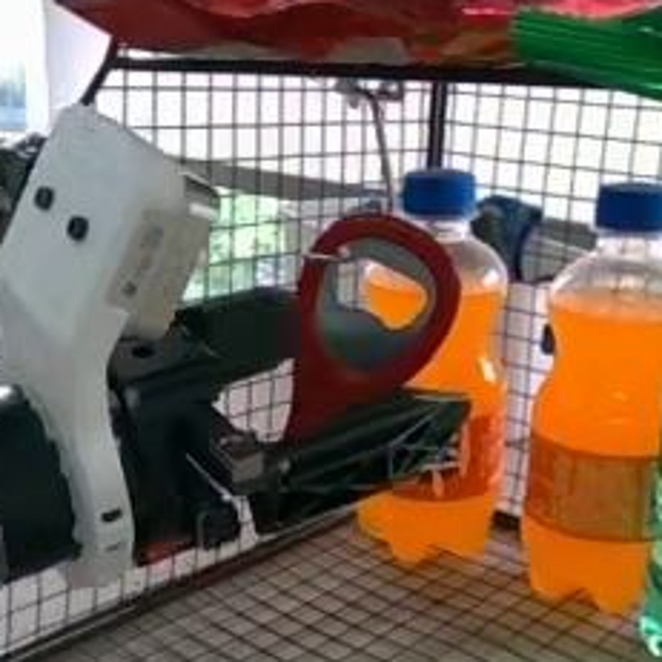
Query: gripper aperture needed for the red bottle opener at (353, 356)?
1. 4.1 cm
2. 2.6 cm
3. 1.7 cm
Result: 1
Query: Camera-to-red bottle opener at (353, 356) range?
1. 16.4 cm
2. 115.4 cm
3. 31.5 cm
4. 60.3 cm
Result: 3
